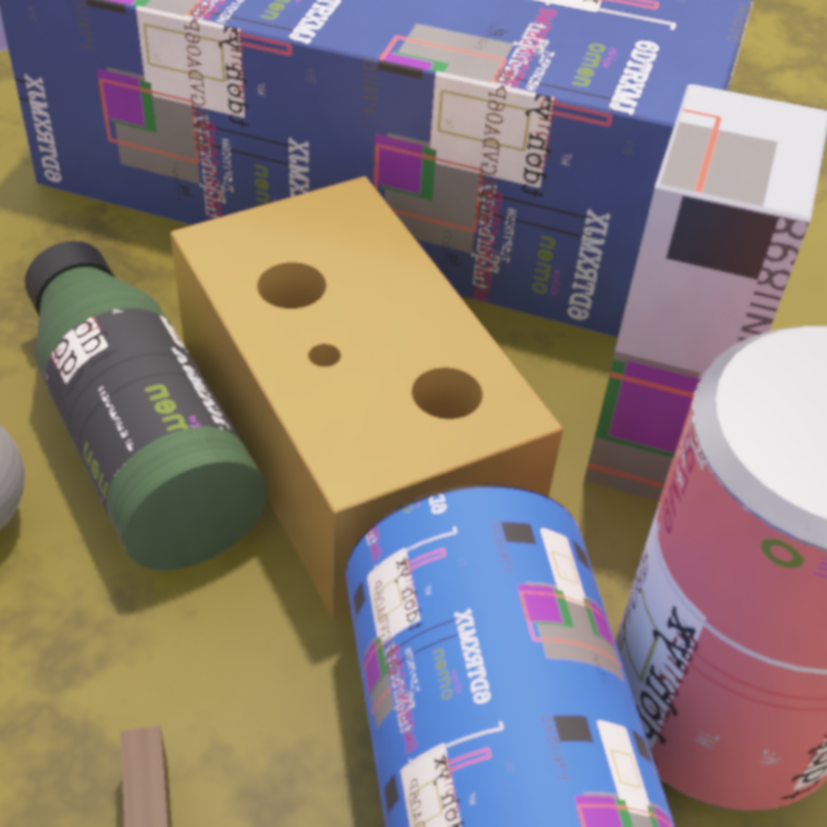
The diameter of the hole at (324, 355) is 0.010 m.
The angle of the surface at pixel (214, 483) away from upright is 0 degrees.
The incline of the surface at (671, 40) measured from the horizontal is 0 degrees.
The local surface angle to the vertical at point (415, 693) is 45 degrees.
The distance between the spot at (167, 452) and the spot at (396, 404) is 0.068 m.
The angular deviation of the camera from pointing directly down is 42 degrees.
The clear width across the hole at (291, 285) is 0.022 m.
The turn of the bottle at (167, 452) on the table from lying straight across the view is 61 degrees.
